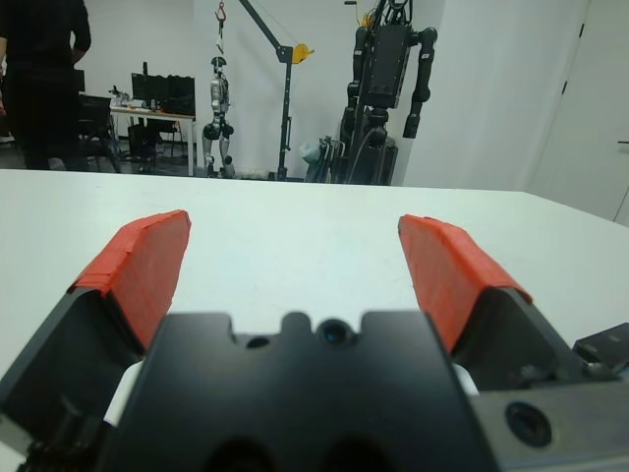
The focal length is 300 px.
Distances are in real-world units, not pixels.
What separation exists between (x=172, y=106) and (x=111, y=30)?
1.28 m

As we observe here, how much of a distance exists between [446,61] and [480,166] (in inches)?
47.32

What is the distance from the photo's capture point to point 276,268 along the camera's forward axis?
31.9cm

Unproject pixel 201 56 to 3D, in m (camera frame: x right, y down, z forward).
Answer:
(-1.117, -2.272, 3.512)

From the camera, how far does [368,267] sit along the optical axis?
342 mm

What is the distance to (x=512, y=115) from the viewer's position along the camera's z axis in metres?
3.19

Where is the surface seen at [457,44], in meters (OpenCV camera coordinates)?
(1.612, -2.019, 2.915)

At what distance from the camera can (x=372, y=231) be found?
464mm

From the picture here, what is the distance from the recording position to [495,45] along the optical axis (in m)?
2.92

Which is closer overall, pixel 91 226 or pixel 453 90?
pixel 91 226

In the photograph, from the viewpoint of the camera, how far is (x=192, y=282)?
0.916 ft

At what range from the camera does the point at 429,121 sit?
125.63 inches

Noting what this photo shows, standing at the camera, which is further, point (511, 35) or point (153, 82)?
point (153, 82)

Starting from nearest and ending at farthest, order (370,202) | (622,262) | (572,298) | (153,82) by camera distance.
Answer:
(572,298), (622,262), (370,202), (153,82)

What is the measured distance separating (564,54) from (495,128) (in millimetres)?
955

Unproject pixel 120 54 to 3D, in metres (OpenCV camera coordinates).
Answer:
(-2.304, -2.533, 3.843)

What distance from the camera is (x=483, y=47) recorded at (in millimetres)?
2925

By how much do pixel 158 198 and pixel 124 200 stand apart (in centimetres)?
5.5

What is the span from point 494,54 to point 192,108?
11.323 ft

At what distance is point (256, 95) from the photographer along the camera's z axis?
3.88 meters

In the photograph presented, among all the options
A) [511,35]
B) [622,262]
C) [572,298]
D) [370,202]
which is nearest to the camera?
[572,298]

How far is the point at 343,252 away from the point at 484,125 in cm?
372.7

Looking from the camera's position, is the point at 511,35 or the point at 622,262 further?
the point at 511,35
